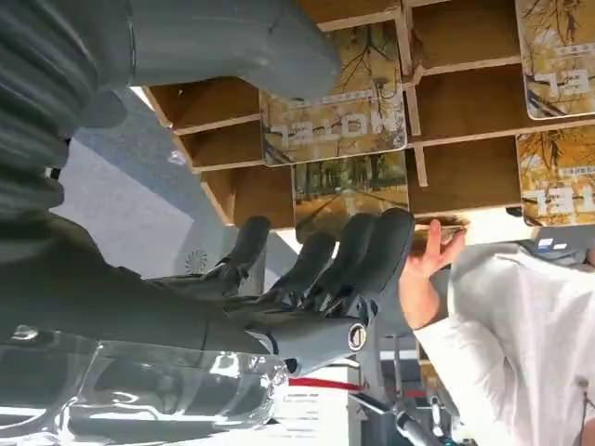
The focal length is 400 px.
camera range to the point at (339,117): 16.0 centimeters
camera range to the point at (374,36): 15.8 centimeters
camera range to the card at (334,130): 16.0 centimeters
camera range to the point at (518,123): 16.0 centimeters
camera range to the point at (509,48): 14.3 centimeters
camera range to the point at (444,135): 16.7 centimeters
